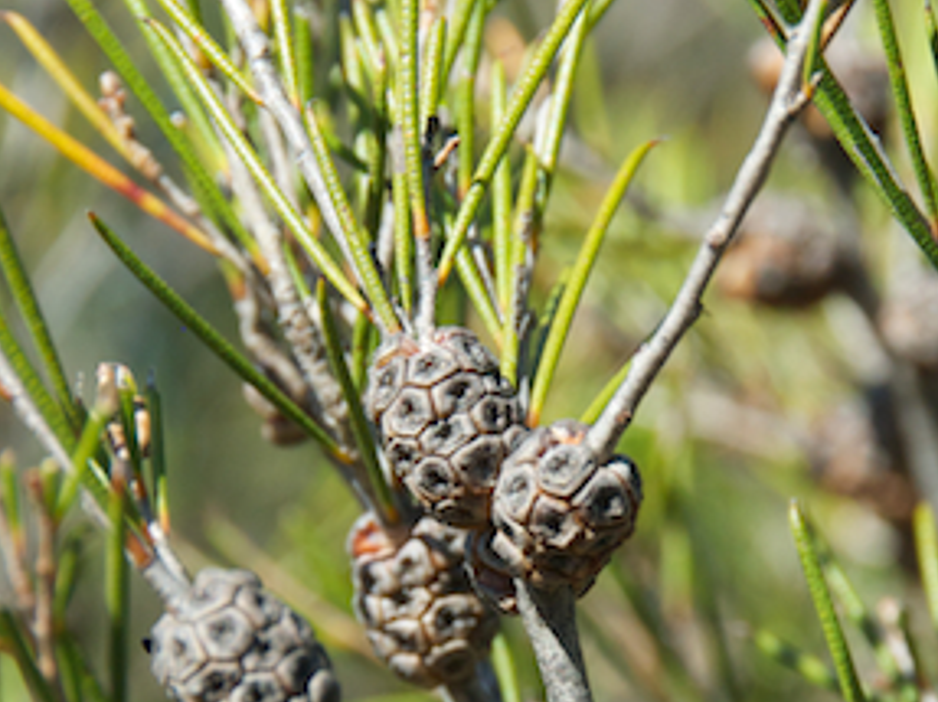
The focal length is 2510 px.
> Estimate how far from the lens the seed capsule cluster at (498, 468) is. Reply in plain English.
From the viewpoint of this photo, the seed capsule cluster at (498, 468) is 12.2 centimetres away.
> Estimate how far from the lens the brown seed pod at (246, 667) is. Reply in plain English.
From the viewpoint of this photo, the brown seed pod at (246, 667) is 12.7 centimetres away.
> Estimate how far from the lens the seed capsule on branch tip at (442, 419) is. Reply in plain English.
From the viewpoint of this photo, the seed capsule on branch tip at (442, 419) is 12.2 centimetres away.
